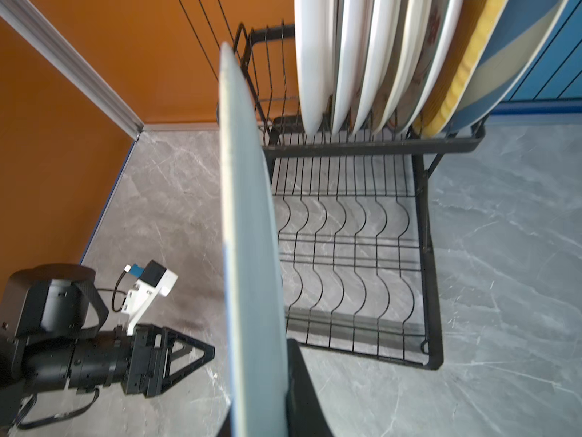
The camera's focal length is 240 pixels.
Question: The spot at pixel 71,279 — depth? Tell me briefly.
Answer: 248 mm from the camera.

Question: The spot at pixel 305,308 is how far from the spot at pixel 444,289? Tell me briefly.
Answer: Looks like 230 mm.

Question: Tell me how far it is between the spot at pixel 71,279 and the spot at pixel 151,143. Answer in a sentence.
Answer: It's about 524 mm.

